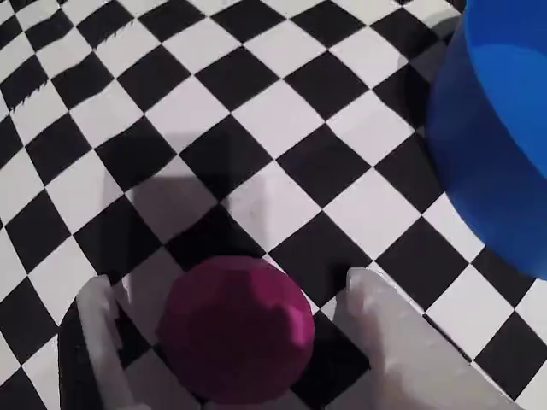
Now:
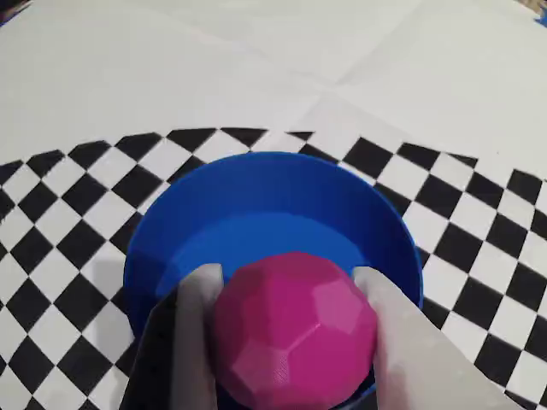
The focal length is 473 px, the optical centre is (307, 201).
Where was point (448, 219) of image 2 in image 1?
out of view
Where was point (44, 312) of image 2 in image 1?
[265, 88]
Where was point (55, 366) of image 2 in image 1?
[274, 160]
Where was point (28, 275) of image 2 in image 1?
[240, 43]
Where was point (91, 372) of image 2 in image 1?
[334, 174]
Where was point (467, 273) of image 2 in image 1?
out of view
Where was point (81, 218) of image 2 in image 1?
out of view
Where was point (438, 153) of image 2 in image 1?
out of view
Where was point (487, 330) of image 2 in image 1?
out of view
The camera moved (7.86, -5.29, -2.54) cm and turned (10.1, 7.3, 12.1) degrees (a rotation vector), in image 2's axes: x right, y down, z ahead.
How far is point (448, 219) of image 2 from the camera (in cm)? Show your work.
Match in image 1: out of view, so can't triangulate
Estimated depth ~ 21.2 cm
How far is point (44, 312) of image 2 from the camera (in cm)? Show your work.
Match in image 1: (265, 88)
Lens distortion: too large to triangulate
Estimated depth ~ 16.8 cm
